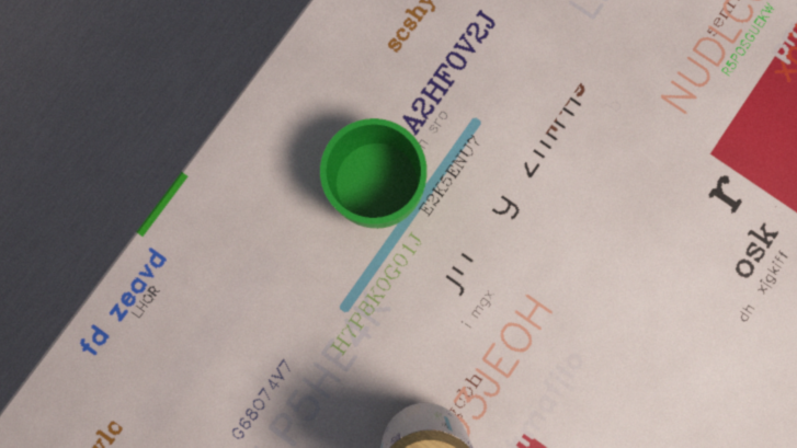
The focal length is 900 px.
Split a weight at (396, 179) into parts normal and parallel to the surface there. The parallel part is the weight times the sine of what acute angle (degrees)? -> 0 degrees
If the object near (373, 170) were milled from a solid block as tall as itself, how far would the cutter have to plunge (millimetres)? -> 50 mm
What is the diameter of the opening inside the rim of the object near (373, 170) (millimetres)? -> 54 mm
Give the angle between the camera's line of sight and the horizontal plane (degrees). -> 85 degrees
